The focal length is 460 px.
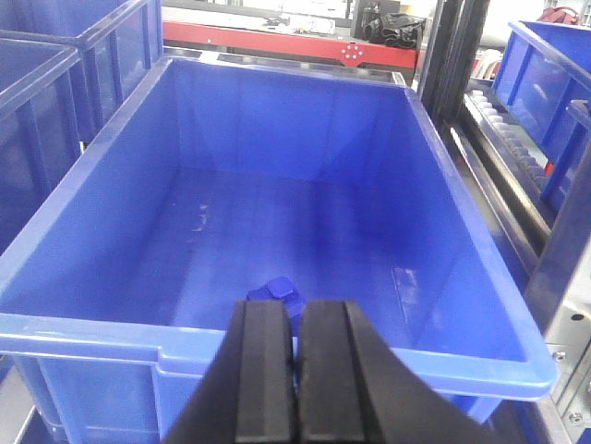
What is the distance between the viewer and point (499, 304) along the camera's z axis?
32.3 cm

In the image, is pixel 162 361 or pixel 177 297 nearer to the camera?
pixel 162 361

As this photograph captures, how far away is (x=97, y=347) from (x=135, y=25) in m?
0.76

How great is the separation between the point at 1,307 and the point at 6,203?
0.27 meters

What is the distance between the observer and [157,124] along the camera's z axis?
1.891ft

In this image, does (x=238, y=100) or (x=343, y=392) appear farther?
(x=238, y=100)

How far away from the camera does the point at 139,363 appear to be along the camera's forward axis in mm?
266

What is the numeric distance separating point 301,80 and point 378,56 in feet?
3.39

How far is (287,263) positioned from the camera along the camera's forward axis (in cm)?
56.8

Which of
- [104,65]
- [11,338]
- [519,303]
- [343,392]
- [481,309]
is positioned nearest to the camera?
[343,392]

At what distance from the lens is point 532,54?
94.5 cm

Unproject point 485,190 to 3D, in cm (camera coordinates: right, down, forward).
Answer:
(31.2, -2.6, 76.0)

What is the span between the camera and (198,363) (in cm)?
25.9

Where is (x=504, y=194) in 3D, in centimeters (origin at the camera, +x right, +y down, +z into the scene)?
(33.9, -1.8, 75.0)

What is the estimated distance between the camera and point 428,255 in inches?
18.50

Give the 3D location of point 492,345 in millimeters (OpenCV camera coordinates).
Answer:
(139, 99, 326)

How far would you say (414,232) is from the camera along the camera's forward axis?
0.52 meters

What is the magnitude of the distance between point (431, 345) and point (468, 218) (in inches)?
5.00

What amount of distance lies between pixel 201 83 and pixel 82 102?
175mm

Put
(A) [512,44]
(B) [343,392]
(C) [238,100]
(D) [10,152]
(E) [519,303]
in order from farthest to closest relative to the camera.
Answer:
(A) [512,44]
(C) [238,100]
(D) [10,152]
(E) [519,303]
(B) [343,392]

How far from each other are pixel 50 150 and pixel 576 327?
2.054ft

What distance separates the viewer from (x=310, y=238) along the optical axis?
24.11 inches
